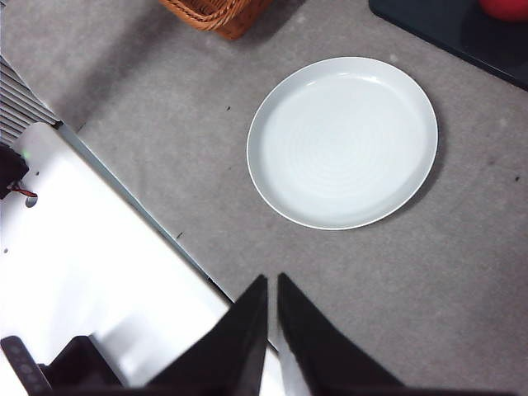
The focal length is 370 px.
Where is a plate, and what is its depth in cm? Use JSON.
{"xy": [280, 108], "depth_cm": 40.9}
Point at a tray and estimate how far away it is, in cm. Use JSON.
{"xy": [429, 25], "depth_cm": 38.6}
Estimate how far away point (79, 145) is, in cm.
49.2
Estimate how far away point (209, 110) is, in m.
0.444
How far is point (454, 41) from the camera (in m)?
0.373
